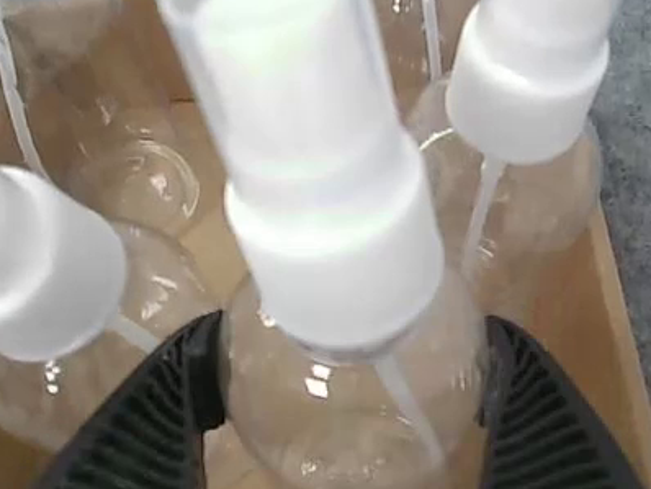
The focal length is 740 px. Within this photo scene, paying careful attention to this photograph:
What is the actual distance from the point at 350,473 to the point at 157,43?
0.182 m

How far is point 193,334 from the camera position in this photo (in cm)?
12.8

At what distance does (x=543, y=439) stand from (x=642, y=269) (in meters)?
0.160

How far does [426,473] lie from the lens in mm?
121

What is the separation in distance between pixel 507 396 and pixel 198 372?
0.154 ft

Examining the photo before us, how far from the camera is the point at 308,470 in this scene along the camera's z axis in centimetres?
11.5

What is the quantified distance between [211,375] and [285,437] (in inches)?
0.63

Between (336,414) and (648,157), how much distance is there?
0.621ft

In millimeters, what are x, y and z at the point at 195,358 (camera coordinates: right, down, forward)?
(-20, 18, 118)

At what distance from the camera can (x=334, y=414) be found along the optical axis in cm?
10.9

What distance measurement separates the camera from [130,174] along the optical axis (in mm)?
239

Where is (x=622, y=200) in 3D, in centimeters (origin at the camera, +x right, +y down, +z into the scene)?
(10.1, -1.5, 24.8)

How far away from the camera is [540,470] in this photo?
3.65 inches

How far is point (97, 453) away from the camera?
0.096 m

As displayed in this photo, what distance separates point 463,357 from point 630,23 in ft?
0.701

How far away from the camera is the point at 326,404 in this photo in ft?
0.356

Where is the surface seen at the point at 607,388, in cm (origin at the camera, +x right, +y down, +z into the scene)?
(6.8, 3.5, 18.0)

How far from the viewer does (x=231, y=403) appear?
11.8cm
